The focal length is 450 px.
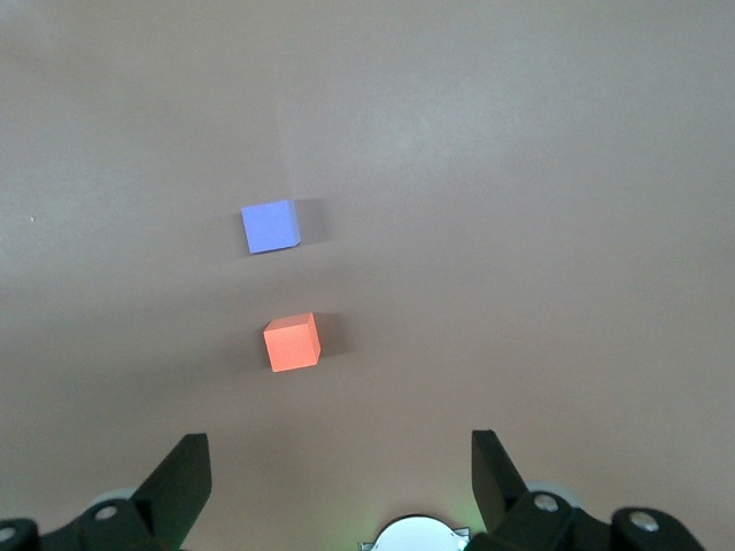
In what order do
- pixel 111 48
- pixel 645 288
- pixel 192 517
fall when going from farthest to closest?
1. pixel 645 288
2. pixel 111 48
3. pixel 192 517

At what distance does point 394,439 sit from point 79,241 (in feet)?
1.819

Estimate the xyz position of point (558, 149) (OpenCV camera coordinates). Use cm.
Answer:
(26.2, -17.8, 61.5)

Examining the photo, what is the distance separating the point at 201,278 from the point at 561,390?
572 mm

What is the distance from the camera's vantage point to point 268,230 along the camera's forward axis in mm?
576

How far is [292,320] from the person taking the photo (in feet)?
2.083

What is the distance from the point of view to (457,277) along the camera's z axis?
0.650 m

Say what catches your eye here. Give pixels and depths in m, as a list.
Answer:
- orange block (289,342): 0.607 m

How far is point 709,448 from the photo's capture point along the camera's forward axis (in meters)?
0.711

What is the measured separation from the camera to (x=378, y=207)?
24.76 inches

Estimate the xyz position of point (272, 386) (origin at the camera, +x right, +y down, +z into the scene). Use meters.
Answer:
(-0.150, 0.167, 0.682)

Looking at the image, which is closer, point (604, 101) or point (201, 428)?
point (604, 101)

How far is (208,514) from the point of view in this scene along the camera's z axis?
726 millimetres

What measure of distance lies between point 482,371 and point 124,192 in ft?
1.917

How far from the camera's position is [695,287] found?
65.7cm

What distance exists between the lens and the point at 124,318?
2.158ft

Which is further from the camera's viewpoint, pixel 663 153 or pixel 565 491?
pixel 565 491

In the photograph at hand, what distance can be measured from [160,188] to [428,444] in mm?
557
